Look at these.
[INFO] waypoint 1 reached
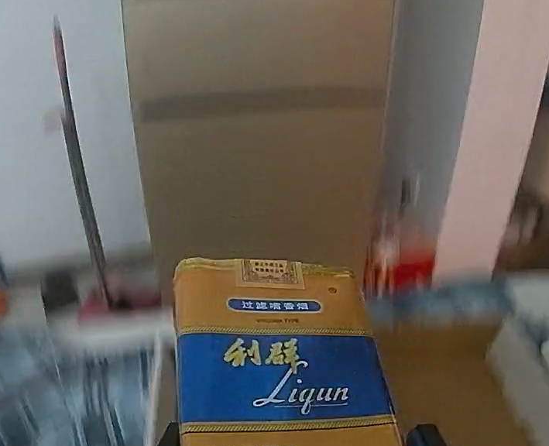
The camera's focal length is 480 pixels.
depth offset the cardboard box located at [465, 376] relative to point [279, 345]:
195 millimeters
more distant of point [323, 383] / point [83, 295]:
point [83, 295]
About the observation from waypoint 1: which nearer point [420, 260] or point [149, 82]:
point [149, 82]
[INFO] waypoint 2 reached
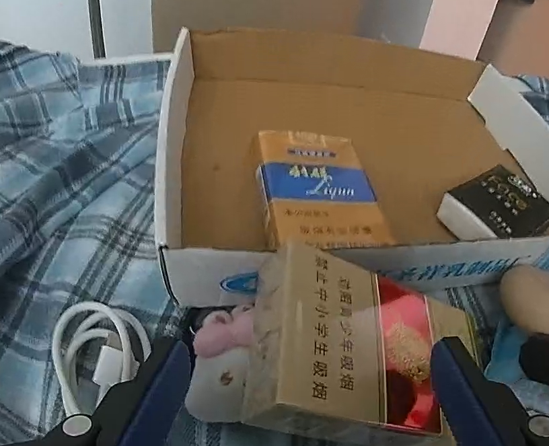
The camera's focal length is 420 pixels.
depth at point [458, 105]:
309 millimeters
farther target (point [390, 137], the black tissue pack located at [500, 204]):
point [390, 137]
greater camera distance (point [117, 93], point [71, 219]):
point [117, 93]
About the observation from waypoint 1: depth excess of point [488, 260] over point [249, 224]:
326 millimeters
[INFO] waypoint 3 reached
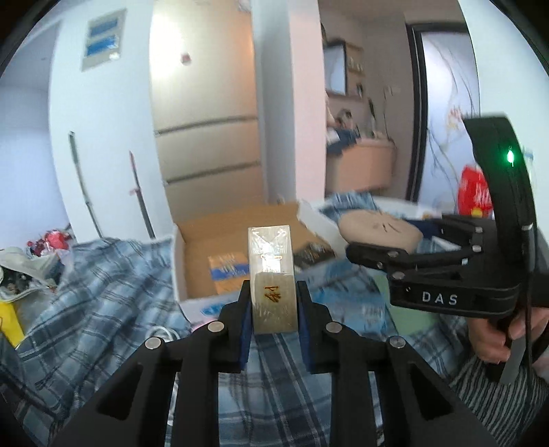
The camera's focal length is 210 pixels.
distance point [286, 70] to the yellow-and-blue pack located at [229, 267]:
1285 millimeters
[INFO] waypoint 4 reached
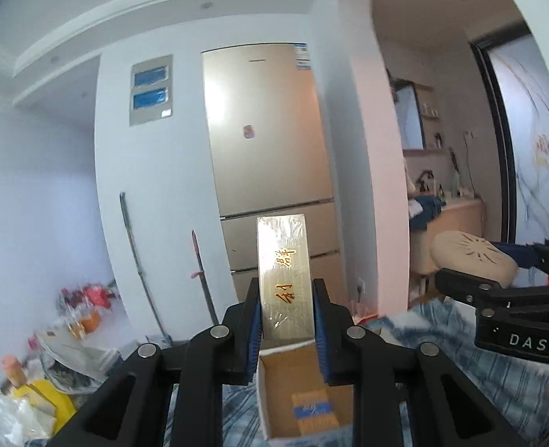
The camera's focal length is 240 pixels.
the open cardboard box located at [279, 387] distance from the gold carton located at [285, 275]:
344 millimeters
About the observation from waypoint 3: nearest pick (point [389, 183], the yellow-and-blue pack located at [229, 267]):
the yellow-and-blue pack located at [229, 267]
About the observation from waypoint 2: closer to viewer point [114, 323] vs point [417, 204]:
point [114, 323]
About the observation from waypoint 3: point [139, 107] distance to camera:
1021 millimeters
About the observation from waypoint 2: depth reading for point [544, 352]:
120 millimeters
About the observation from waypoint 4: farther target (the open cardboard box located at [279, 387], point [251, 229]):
point [251, 229]
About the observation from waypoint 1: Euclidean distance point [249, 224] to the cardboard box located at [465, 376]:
796 millimeters
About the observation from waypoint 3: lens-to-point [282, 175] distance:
1465 millimeters
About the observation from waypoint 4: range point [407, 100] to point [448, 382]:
2223 millimeters
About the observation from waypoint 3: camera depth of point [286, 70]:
1015 millimeters
